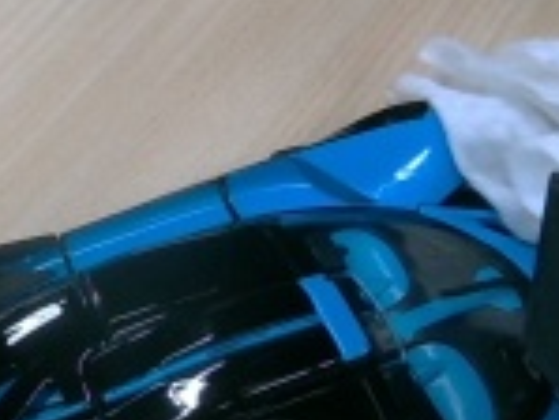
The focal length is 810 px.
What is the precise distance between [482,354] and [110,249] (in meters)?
0.044

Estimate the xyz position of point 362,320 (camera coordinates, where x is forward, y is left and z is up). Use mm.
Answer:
(96, -9, -12)

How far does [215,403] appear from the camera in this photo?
86 millimetres

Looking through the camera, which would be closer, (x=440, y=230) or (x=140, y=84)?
(x=440, y=230)

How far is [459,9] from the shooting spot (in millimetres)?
185

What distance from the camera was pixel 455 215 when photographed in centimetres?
10.5

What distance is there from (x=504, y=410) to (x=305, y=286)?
24mm

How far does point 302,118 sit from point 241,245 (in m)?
0.066

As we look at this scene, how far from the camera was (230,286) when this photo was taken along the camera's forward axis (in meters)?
0.096

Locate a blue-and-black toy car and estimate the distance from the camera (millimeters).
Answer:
(234, 380), 88 millimeters

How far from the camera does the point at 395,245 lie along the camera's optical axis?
0.106 m

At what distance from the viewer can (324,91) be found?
0.166m

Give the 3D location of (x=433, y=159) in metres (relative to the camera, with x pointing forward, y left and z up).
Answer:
(0.109, -0.019, 0.007)

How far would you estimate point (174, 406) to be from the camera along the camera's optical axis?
0.280 ft

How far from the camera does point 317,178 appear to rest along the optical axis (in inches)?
4.47

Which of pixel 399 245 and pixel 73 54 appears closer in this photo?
pixel 399 245

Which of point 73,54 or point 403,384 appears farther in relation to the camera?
point 73,54

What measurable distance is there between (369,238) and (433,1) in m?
0.097
